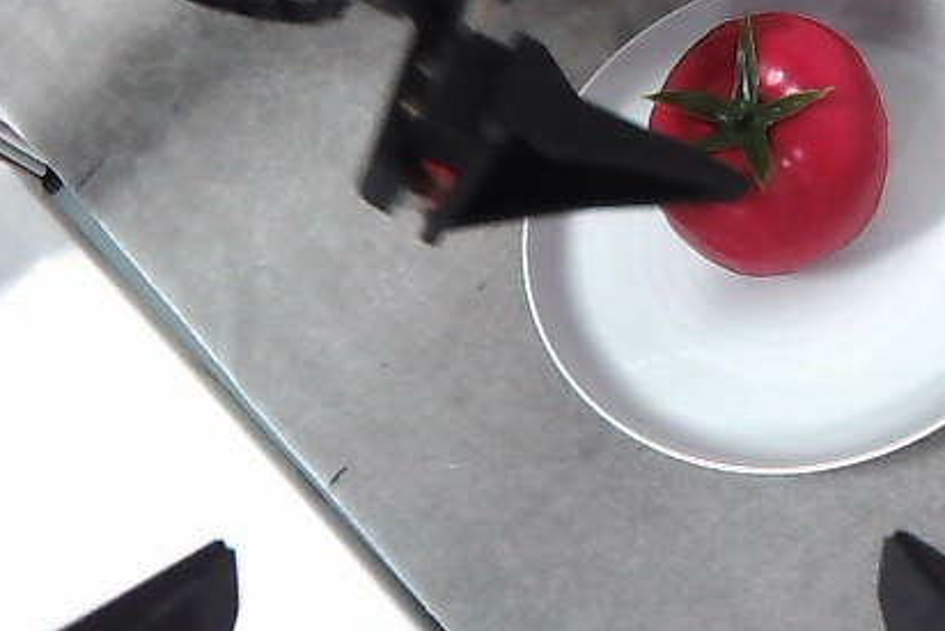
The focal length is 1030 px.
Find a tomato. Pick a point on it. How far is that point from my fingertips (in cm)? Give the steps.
Where the fingertips would meet: pixel (567, 568), depth ≈ 12.3 cm
Tomato: pixel (774, 92), depth ≈ 31.0 cm
Forward = object depth − fingertip depth = 31.0 − 12.3 = 18.7 cm
Right of the fingertips ≈ 6.3 cm
Down from the fingertips ≈ -9.8 cm
Distance = √(forward² + right² + down²) = √(18.7² + 6.3² + (-9.8)²) = 22.0 cm
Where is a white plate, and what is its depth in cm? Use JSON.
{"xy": [824, 368], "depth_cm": 34.2}
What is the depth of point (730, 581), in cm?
33.3
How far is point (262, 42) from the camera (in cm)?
49.9
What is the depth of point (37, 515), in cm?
44.7
